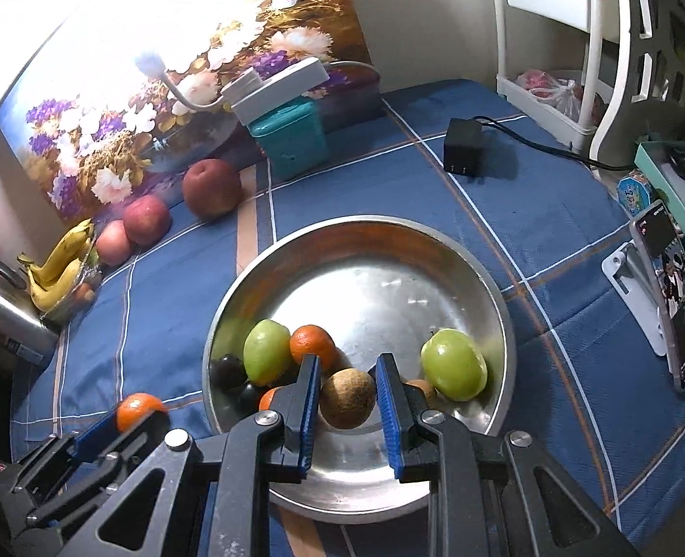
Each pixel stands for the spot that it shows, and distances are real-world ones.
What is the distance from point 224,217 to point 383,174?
20.2 centimetres

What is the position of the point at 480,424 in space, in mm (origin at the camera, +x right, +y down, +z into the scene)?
(87, 92, 155)

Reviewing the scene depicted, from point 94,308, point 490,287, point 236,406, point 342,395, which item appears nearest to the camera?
point 342,395

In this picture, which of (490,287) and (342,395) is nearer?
(342,395)

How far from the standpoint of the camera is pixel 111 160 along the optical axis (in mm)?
324

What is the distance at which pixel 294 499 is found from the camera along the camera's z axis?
0.150 meters

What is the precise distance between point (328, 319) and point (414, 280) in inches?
3.11

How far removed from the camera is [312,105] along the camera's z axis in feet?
0.969

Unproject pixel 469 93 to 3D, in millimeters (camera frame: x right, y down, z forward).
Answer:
(209, -307, 384)

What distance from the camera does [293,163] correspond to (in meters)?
0.339

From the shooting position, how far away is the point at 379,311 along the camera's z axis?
238 millimetres

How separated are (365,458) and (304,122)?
333mm

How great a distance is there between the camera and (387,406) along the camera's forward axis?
8.5 centimetres

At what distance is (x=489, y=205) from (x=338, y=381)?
9.43 inches

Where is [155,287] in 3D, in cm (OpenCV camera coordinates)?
(-24.1, 1.0, 32.5)

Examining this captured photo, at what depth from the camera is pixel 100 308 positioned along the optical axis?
0.345 metres

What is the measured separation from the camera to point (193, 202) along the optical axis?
32.3 centimetres

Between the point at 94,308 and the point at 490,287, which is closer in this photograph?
the point at 490,287

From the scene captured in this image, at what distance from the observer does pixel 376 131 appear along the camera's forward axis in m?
0.370

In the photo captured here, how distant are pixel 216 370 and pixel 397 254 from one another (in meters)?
0.179

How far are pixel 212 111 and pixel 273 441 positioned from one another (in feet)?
1.347

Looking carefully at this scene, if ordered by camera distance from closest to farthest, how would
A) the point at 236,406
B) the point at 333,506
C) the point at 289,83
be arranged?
the point at 333,506
the point at 236,406
the point at 289,83

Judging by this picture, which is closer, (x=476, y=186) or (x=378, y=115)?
(x=476, y=186)
